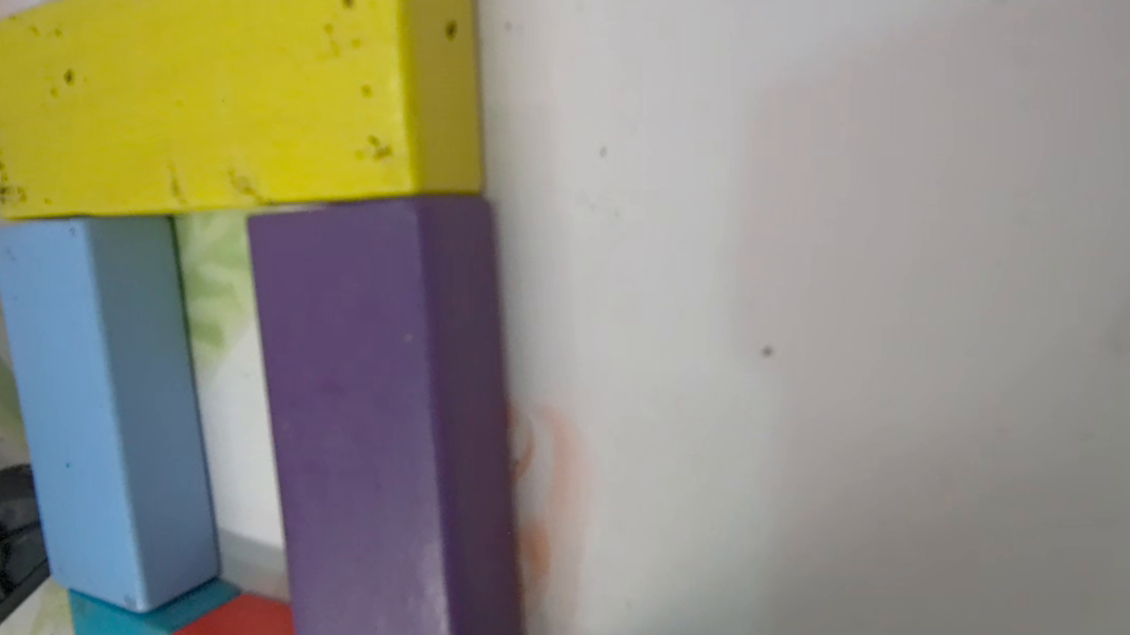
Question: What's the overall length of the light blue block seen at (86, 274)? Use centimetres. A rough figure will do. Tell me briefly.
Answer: 6 centimeters.

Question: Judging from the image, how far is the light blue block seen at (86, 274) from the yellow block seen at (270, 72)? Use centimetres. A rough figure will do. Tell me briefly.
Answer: Looks like 5 centimeters.

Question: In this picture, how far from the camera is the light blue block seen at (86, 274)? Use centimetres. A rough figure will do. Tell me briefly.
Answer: It's about 11 centimeters away.

